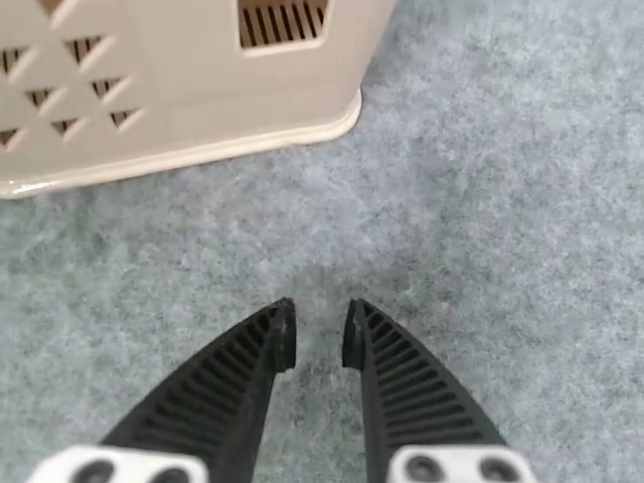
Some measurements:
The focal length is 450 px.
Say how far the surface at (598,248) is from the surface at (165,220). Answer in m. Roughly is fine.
0.16 m

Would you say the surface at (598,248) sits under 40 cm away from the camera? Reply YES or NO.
YES

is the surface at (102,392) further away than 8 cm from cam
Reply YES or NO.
YES

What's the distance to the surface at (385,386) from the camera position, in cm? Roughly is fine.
10 cm

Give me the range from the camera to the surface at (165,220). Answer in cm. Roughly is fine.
16 cm

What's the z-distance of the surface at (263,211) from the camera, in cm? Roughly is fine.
16 cm

